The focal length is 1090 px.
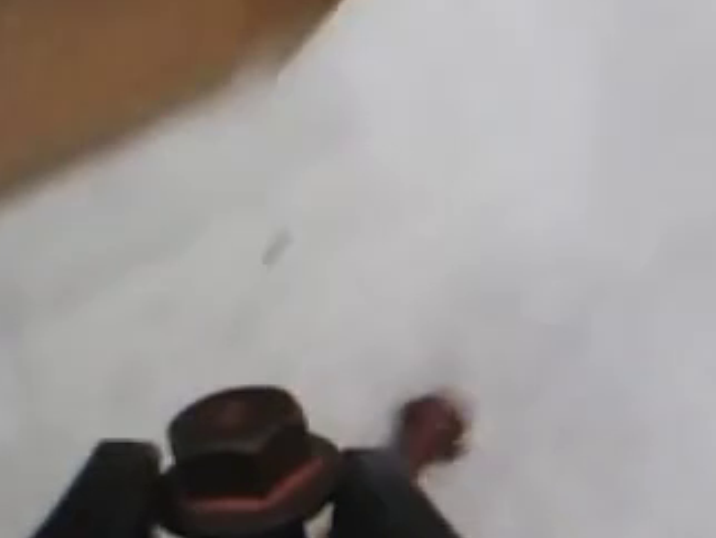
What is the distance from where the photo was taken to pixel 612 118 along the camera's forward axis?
37.4cm

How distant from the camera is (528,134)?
35.5 cm

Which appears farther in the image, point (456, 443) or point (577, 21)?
point (577, 21)

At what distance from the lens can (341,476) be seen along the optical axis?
10.9cm

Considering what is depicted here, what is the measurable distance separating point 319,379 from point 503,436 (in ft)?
0.191

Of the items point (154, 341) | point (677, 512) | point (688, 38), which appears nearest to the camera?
point (154, 341)

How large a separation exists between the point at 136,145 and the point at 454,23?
119 millimetres

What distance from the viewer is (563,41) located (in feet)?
1.224

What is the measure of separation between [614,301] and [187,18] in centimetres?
15.7

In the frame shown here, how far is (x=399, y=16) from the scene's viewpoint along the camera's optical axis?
34.3 cm

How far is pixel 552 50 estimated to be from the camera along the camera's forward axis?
0.370 metres

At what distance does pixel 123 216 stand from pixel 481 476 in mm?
121

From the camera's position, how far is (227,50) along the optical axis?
0.304 meters

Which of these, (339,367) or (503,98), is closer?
(339,367)

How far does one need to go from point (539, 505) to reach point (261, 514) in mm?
221

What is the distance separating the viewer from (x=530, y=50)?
36.5 centimetres

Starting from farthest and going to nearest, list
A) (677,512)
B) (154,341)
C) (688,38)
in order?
(688,38) → (677,512) → (154,341)

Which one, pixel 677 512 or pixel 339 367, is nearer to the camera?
pixel 339 367

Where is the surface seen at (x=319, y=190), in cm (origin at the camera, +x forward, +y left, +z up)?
(31.2, 1.1, 2.3)

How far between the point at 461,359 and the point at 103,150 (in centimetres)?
11.7

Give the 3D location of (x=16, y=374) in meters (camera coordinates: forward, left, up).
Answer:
(0.257, 0.082, -0.025)

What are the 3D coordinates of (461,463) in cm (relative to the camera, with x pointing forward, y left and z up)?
(30.8, -2.8, -5.3)

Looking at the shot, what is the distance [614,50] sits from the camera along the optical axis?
383mm
